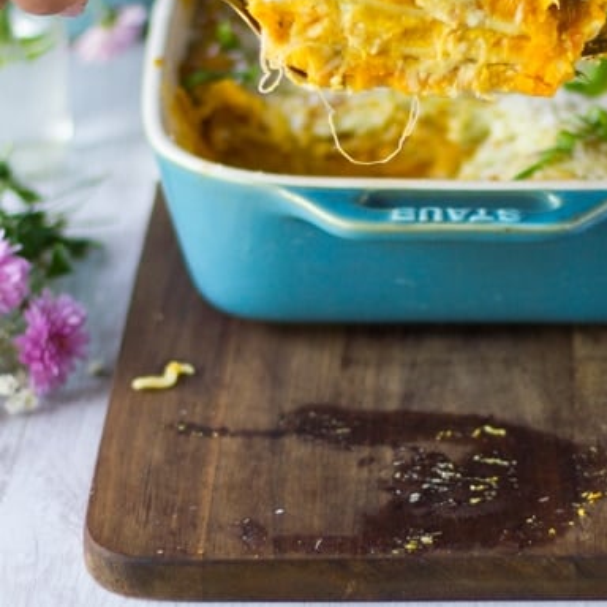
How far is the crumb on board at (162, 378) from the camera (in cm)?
80.6
